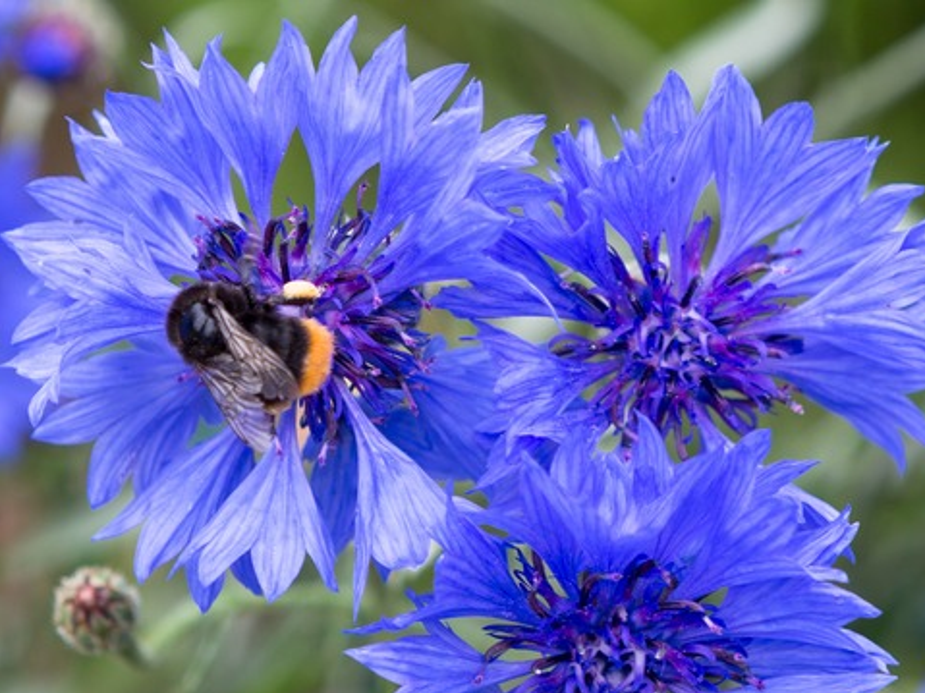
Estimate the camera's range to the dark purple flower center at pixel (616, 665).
7.8 in.
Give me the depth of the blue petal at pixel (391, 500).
7.6 in.
